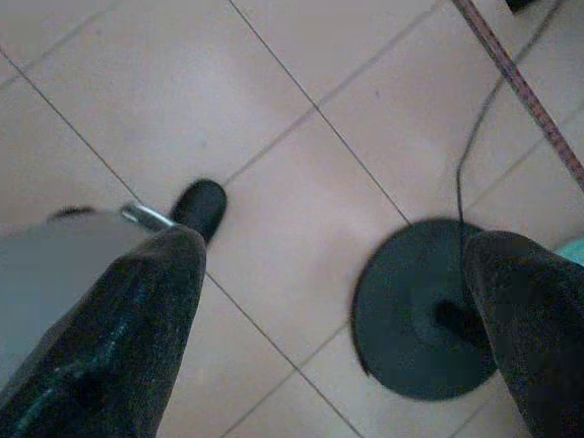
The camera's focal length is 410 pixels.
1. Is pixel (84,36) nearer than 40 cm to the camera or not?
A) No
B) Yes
A
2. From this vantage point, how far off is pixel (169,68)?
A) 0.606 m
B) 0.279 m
A
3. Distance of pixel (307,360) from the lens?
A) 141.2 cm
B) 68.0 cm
B
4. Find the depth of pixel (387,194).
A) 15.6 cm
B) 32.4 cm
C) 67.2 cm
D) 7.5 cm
C
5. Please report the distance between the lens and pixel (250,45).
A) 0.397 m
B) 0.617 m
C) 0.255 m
B
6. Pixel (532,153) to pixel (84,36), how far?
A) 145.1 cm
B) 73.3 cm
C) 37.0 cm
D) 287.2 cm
B
